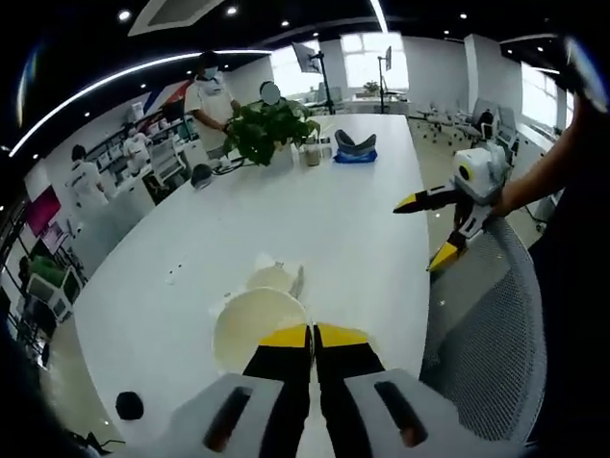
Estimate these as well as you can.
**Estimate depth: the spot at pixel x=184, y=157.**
roughly 2517 millimetres

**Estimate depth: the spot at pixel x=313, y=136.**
roughly 761 millimetres

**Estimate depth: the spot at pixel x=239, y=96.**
roughly 5270 millimetres

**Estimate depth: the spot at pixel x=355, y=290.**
roughly 359 millimetres

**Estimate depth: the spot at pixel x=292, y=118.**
roughly 704 millimetres

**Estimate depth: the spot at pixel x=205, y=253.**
roughly 521 millimetres

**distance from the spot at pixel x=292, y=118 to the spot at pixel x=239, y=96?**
roughly 6287 millimetres

